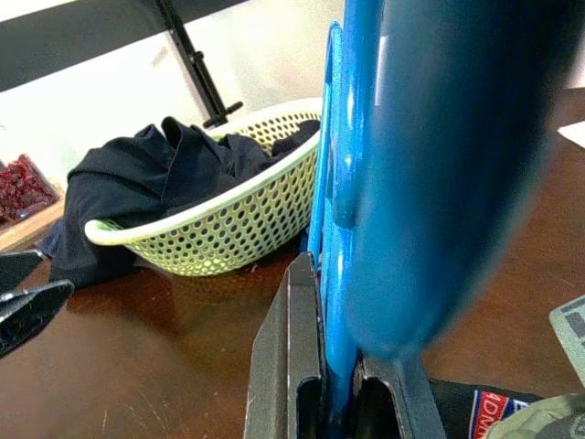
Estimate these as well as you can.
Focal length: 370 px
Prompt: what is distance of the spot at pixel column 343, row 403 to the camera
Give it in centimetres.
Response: From where the picture was taken, the spot at pixel column 343, row 403 is about 6.9 centimetres away.

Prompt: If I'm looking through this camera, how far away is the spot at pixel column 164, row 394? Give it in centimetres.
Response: The camera sees the spot at pixel column 164, row 394 at a depth of 26.1 centimetres.

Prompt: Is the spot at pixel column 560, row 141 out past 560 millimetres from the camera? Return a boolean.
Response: false

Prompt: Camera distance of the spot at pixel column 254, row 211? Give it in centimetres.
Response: Relative to the camera, the spot at pixel column 254, row 211 sits at a depth of 31.5 centimetres.

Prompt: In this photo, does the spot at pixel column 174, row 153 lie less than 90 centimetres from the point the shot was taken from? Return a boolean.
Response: true

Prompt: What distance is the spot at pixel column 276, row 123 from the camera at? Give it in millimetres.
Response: The spot at pixel column 276, row 123 appears at a camera distance of 472 millimetres.

